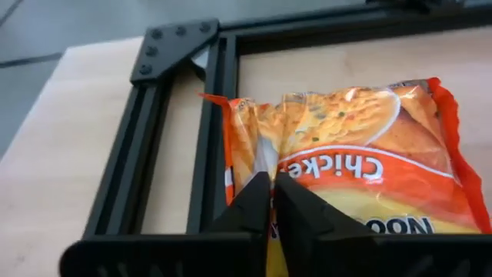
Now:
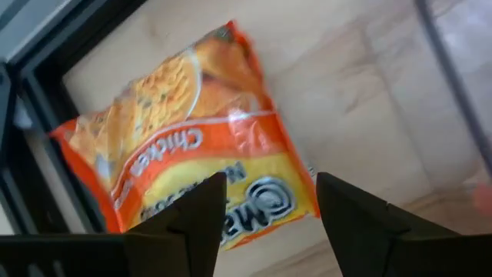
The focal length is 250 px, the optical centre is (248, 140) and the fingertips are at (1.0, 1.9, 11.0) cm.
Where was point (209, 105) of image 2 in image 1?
[401, 141]
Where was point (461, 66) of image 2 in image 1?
out of view
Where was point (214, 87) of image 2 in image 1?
[413, 128]
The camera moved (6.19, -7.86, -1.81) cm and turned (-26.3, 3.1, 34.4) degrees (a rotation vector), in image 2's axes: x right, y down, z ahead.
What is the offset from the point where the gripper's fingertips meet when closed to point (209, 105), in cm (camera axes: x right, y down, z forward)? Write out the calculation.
In image 1: (401, 141)
Lens distortion: small
Corrected for the turn = (401, 141) rotated by (26.3, -3.1, -34.4) degrees = (344, -77)
Disparity in y = -77 - 105 = -182 px
Pixels from centre = -77 - 140 = -217 px
Depth = (focal length · move down - pixels from centre · move ahead) / disparity = (250 · (-7.86) - (-217) · (-1.81)) / (-182) = (-1965 - 392.77) / (-182) = -2357.77 / (-182) = 13.0 cm
Right of the camera = (x - centre x) · depth / focal length = (209 - 248) · 13.0 / 250 = -2.0 cm
Down from the camera = (y - centre y) · depth / focal length = (105 - 140) · 13.0 / 250 = -1.8 cm
From the fingertips = (right, down, depth) - fingertips = (-2.0, -1.8, 13.0) - (1.0, 1.9, 11.0) = (-3.0, -3.7, 2.0) cm
Is that point where the fingertips would close? no
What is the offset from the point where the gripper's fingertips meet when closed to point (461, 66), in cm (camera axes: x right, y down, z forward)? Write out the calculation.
In image 1: out of view, so can't triangulate
Depth ≈ 11.7 cm
Right of the camera = (x - centre x) · depth / focal length = (461 - 248) · 11.7 / 250 = 10.0 cm
Down from the camera = (y - centre y) · depth / focal length = (66 - 140) · 11.7 / 250 = -3.5 cm
From the fingertips = (right, down, depth) - fingertips = (10.0, -3.5, 11.7) - (1.0, 1.9, 11.0) = (9.0, -5.4, 0.7) cm
Is that point where the fingertips would close? no
